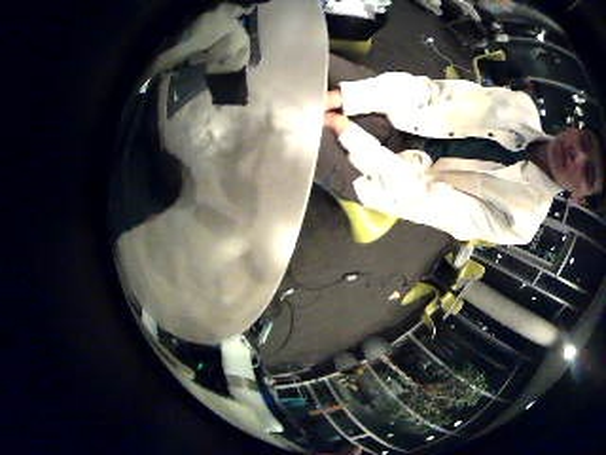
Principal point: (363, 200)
Pixel (x=391, y=145): less than 900mm from camera?
Answer: yep
how far away is pixel (x=472, y=126) from the camera in this shot
Answer: 276mm
Pixel (x=444, y=258) is it farther from camera than pixel (x=478, y=146)?
Answer: yep
Need to know the nearer one: pixel (x=394, y=177) or pixel (x=470, y=292).
Answer: pixel (x=394, y=177)
Depth of pixel (x=427, y=245) from the viewer?
Answer: 1871mm
